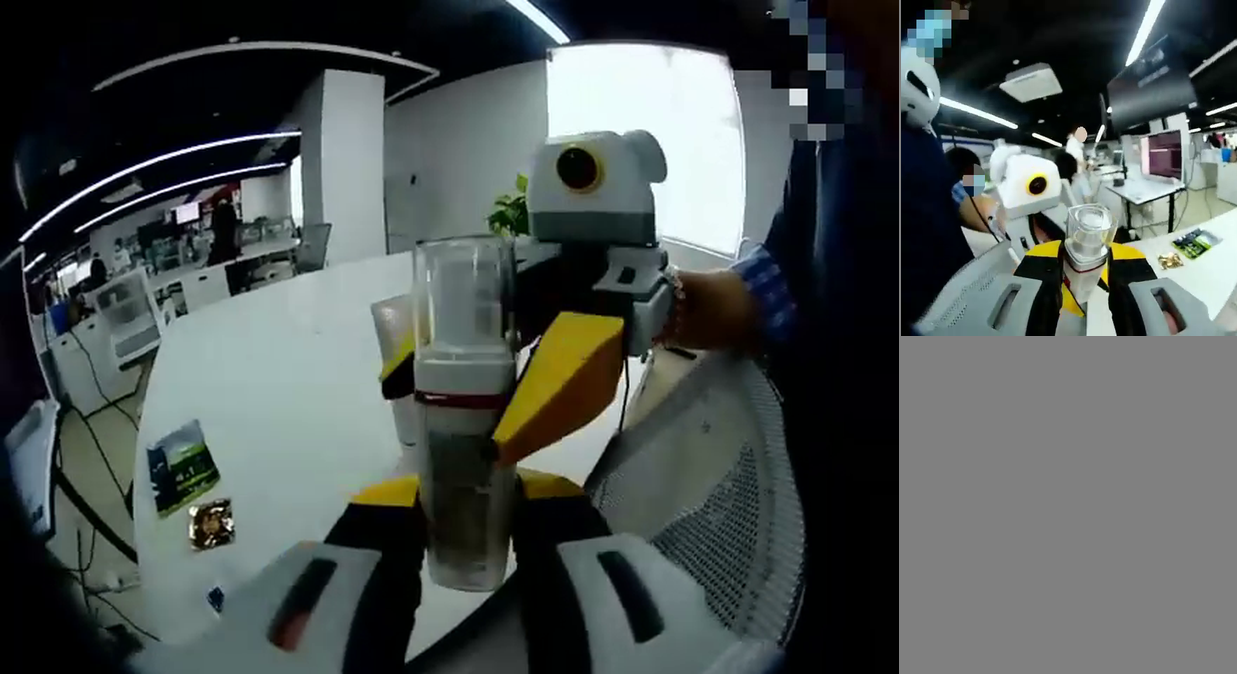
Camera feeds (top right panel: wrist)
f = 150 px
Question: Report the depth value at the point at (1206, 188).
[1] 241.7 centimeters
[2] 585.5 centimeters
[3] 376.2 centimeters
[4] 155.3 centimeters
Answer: 1

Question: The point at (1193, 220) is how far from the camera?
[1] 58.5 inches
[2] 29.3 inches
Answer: 1

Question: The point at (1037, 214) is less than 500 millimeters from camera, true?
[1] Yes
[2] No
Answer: 1

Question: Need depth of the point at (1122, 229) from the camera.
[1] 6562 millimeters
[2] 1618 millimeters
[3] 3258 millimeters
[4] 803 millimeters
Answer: 2

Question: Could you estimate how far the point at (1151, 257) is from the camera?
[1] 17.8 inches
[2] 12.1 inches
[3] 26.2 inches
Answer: 2

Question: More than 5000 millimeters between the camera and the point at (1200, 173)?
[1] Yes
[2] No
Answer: 2

